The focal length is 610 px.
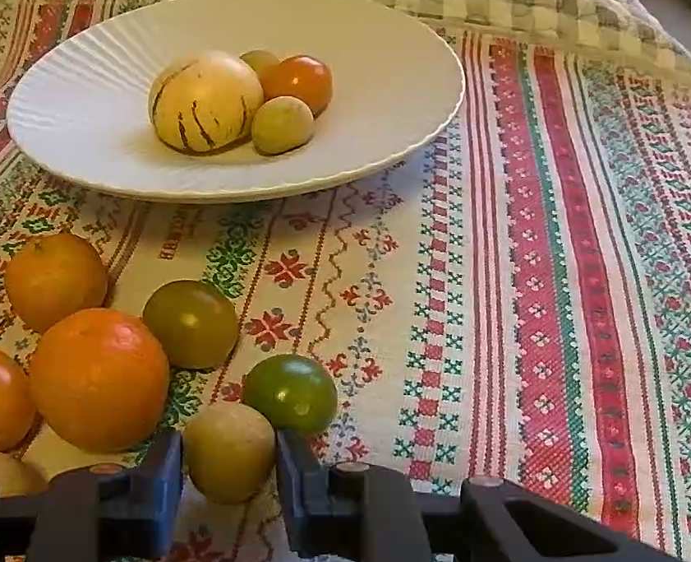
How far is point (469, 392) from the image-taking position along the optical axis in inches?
7.80

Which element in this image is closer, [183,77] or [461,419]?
[461,419]

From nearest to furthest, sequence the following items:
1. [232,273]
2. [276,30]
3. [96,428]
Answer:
1. [96,428]
2. [232,273]
3. [276,30]

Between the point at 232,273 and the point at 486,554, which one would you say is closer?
the point at 486,554

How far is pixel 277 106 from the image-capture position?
26.5cm

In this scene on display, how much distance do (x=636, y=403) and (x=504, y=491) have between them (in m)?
0.141

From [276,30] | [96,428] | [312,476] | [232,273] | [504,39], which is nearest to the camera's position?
[312,476]

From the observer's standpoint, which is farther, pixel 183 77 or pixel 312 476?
pixel 183 77

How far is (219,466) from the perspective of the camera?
13.2 cm

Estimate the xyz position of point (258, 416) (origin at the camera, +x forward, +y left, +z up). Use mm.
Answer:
(141, 20, -32)

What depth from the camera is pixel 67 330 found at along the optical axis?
0.166 m

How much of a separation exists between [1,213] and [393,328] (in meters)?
0.190

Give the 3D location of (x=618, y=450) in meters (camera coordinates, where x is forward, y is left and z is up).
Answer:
(0.188, -0.095, -0.055)

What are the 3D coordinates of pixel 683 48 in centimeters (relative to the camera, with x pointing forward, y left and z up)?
(37.4, -25.4, 16.6)

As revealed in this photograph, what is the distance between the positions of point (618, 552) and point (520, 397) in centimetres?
13.5

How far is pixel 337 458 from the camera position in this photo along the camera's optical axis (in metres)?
0.181

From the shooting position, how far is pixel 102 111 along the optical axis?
278 millimetres

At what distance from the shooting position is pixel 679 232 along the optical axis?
274mm

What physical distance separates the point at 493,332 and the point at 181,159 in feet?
0.518

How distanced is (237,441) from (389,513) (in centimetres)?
5.9

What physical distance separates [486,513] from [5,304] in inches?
8.18

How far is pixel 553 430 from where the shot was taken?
0.193 metres

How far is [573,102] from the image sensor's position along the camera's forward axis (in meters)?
0.344
